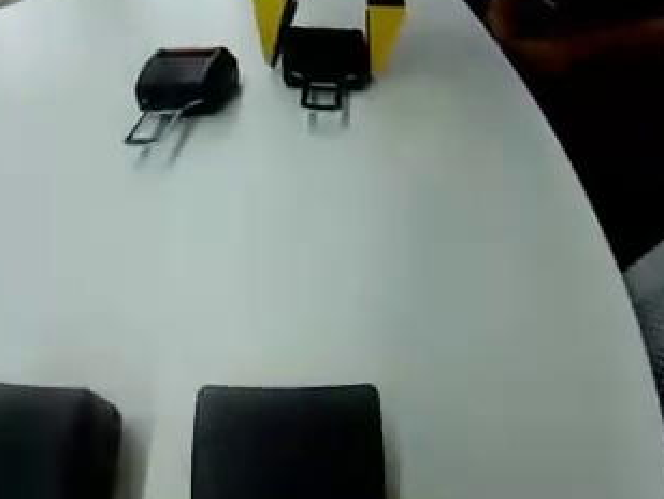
How far does the camera sit from point (x=50, y=411)? A rough figure will do. Answer in a sentence.
From the look of it, point (x=50, y=411) is 4 inches from the camera.
Of the two, point (x=162, y=153) and point (x=211, y=265), which is closest to the camera? Answer in a sentence.
Point (x=162, y=153) and point (x=211, y=265) differ in depth, and the closer of them is point (x=211, y=265).
What is the distance between point (x=542, y=328) and point (x=162, y=153), measured point to point? A rough figure will do. Answer in a sentence.
The straight-line distance between point (x=542, y=328) and point (x=162, y=153) is 7 inches.
Which is at a greater distance from the camera, point (x=557, y=254) or point (x=542, y=328)? Answer in a sentence.
Between point (x=557, y=254) and point (x=542, y=328), the greater distance from the camera belongs to point (x=557, y=254).
Estimate the distance from the camera to point (x=280, y=325). A rough figure will do. Answer in a sentence.
Point (x=280, y=325) sits 6 inches from the camera.
camera to point (x=211, y=67) distance pls
A rough figure will do. Answer in a sentence.
The camera is separated from point (x=211, y=67) by 9 inches.
